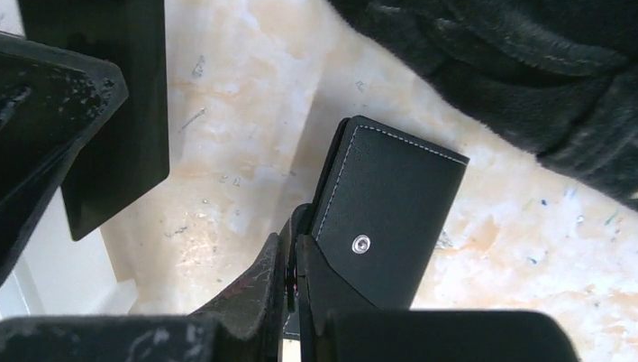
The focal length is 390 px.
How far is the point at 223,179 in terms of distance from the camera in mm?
195

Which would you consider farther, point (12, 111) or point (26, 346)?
point (12, 111)

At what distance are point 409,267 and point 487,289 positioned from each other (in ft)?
0.21

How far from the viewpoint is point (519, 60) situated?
153 mm

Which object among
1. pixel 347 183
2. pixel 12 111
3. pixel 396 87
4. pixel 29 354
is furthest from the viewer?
pixel 396 87

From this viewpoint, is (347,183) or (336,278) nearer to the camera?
(336,278)

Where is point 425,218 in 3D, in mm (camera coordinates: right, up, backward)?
(51, -18, -190)

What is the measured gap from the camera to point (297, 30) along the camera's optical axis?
18.7 centimetres

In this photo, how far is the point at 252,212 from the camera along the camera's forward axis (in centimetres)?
20.0

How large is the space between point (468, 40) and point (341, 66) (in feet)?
0.19

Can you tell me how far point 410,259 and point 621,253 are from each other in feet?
0.46

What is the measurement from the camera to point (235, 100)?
0.619 ft

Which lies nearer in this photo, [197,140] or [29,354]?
[29,354]

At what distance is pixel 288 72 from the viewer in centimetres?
19.0

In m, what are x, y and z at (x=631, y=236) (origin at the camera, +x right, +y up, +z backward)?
(0.183, -0.032, -0.232)

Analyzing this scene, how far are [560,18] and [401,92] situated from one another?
7.6cm

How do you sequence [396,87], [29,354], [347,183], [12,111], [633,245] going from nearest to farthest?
1. [29,354]
2. [12,111]
3. [347,183]
4. [396,87]
5. [633,245]

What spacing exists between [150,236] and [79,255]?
0.112ft

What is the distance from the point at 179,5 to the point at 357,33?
84mm

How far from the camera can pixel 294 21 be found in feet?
0.61

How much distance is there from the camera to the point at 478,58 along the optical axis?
0.16m

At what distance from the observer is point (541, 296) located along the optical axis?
9.12 inches

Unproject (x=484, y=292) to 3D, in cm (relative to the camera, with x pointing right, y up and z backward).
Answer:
(9.5, -6.4, -22.6)
